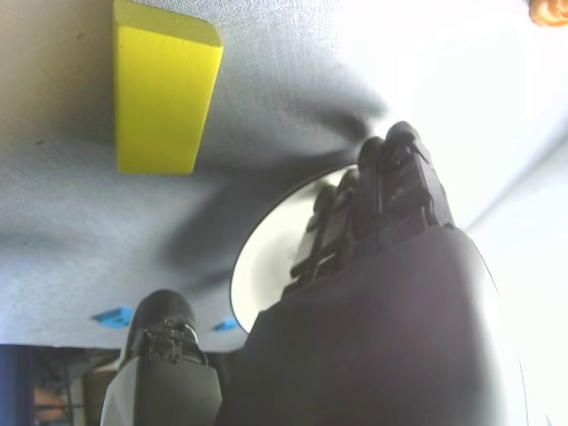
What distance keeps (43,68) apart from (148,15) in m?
0.041

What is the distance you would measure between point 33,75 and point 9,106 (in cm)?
1.6

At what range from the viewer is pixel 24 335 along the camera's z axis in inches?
9.56

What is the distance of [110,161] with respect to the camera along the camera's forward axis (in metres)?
0.128

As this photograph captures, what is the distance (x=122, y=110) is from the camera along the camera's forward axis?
0.095 metres

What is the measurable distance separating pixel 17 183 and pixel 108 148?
4.1 cm

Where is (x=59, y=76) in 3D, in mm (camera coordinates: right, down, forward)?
(-82, -50, 95)

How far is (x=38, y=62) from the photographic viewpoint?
90 millimetres

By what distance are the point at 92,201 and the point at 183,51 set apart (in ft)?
0.315

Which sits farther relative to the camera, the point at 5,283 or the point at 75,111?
the point at 5,283

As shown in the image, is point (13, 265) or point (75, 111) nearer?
point (75, 111)

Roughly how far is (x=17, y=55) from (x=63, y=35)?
0.016 m

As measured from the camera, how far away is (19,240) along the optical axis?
0.147 m

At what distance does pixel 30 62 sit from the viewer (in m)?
0.089

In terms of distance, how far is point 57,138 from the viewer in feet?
0.366

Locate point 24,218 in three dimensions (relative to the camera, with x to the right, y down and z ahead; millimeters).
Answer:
(-133, -4, 137)

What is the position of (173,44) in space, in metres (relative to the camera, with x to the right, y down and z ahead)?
(-0.038, -0.053, 0.085)

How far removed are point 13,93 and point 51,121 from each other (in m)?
0.014

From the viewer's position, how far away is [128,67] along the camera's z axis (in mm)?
85

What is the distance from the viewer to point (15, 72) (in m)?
0.089
